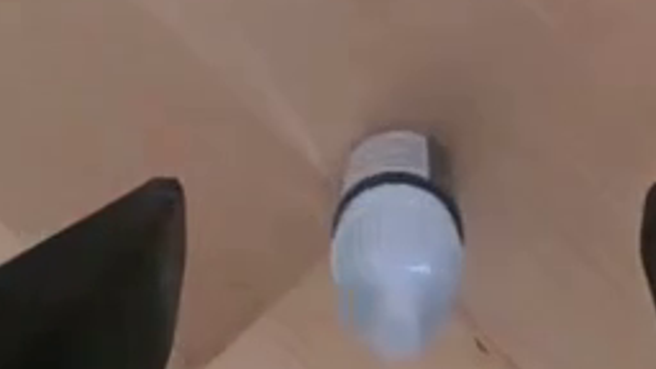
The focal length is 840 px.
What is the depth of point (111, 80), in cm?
14.2
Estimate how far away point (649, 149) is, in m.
0.137
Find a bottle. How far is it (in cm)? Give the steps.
Position in the image: (395, 231)
Endpoints: (331, 246), (462, 246)
Span in the image = 462 - 331 = 131 px
Physical span ≈ 1.8 cm
Depth = focal length × physical span / span in the image = 840 × 1.8 / 131 = 11.5 cm
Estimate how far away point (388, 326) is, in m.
0.112
